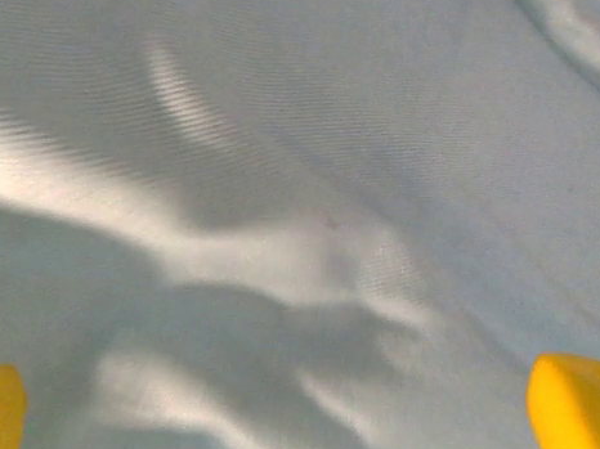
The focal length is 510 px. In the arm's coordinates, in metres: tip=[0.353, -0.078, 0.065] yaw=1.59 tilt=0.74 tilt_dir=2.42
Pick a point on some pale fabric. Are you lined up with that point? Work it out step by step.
Pale fabric: at (271, 167)
Where the gripper would land, going straight down: (160, 333)
Offset right in the image ≈ 0.036 m
Offset up in the image ≈ 0.050 m
Image right, in the arm's axes = (cos(yaw), sin(yaw)) = (cos(1.59), sin(1.59)) = (-0.019, 1.000)
Image up, in the arm's axes = (-sin(yaw), cos(yaw)) = (-1.000, -0.019)
Move = offset right × image right + offset up × image up = 0.036 × (-0.019, 1.000) + 0.050 × (-1.000, -0.019) = (-0.051, 0.035) m
Goal = tip + move = (0.353, -0.078) + (-0.051, 0.035) = (0.302, -0.043) m
Length of the move = √((-0.051)² + 0.035²) = 0.062 m
Lined up (within 0.02 m)? 0.062 ≥ 0.02, so no
